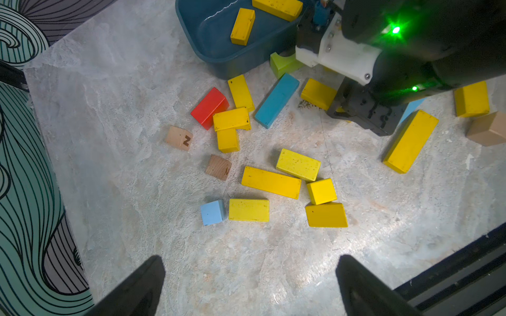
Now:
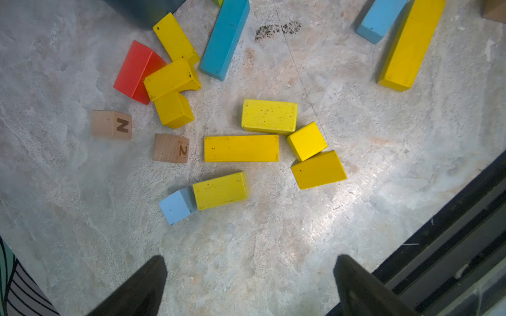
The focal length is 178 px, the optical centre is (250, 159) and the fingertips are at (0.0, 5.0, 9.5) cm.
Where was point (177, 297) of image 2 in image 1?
[188, 288]
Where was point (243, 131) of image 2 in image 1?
[275, 169]
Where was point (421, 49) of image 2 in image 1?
[418, 147]
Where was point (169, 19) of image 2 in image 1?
[240, 78]
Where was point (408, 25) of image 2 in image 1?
[410, 128]
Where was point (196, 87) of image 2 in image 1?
[248, 128]
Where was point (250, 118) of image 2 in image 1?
[284, 163]
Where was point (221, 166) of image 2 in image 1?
[251, 191]
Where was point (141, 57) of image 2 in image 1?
[216, 99]
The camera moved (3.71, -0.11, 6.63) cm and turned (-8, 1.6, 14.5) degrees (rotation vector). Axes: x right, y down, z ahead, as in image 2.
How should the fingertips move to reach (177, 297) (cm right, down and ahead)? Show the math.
In image 1: (188, 288)
Lens distortion: small, but non-square pixels can throw off triangulation
Estimated depth ~ 23.2 cm
Right of the camera ~ -9.5 cm
Down from the camera ~ 16.9 cm
Offset = (right, down, depth) - fingertips = (-9.5, 16.9, 23.2) - (0.0, 5.0, 9.5) = (-9.5, 11.9, 13.7) cm
Between the fingers? no
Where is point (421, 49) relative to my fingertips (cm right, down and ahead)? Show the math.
In image 1: (418, 147)
Lens distortion: small, but non-square pixels can throw off triangulation
Estimated depth ~ 18.7 cm
Right of the camera ~ 18.1 cm
Down from the camera ~ -11.0 cm
Offset = (right, down, depth) - fingertips = (18.1, -11.0, 18.7) - (0.0, 5.0, 9.5) = (18.1, -16.0, 9.2) cm
Between the fingers? no
